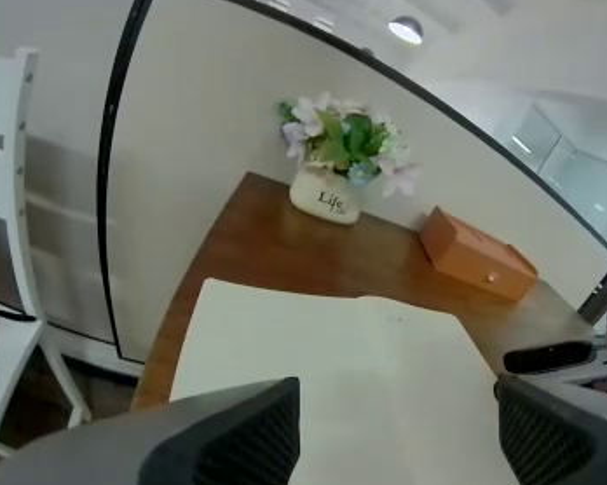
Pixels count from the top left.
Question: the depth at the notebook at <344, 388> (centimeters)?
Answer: 17.3cm.

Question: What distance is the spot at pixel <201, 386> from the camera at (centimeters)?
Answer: 15.6cm.

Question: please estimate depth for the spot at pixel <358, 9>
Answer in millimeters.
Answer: 4170mm.

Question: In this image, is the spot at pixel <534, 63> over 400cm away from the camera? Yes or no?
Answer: No.

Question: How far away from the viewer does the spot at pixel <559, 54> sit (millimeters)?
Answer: 1532mm.

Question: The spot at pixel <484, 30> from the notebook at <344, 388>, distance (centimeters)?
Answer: 505.5cm.

